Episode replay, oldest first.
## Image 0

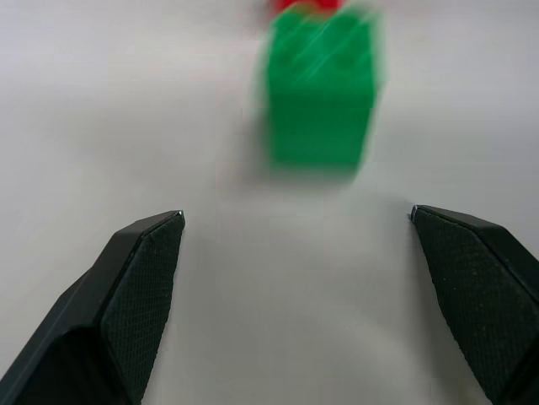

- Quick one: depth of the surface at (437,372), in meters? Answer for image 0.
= 0.075
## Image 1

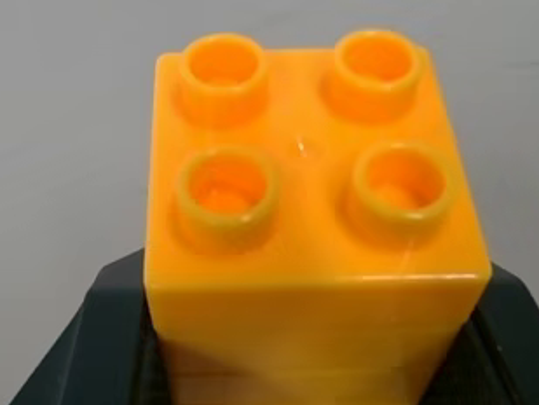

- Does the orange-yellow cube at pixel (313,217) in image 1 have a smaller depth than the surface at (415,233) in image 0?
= Yes.
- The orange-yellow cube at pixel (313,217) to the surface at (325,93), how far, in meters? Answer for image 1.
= 0.017
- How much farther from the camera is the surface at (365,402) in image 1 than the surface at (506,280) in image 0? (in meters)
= 0.022
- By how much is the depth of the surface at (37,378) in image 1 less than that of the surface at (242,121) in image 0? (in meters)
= 0.048
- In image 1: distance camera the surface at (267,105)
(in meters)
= 0.079
